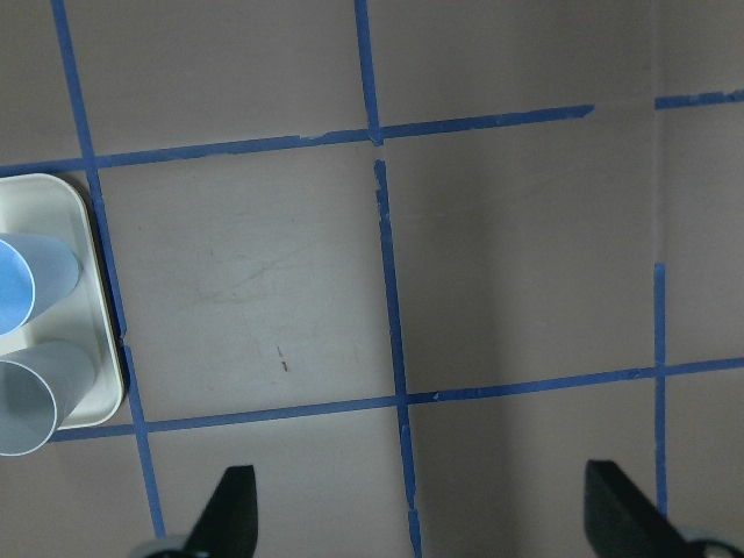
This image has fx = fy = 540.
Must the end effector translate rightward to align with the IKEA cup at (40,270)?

no

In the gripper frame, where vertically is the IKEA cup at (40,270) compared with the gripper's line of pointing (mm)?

Estimate: 39 millimetres up.

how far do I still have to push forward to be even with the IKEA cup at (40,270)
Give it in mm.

Roughly 237 millimetres ahead of the tips.

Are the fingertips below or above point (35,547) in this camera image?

In the camera image, the fingertips are above point (35,547).

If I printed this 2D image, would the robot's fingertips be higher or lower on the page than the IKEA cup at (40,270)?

The robot's fingertips are lower in the 2D image.

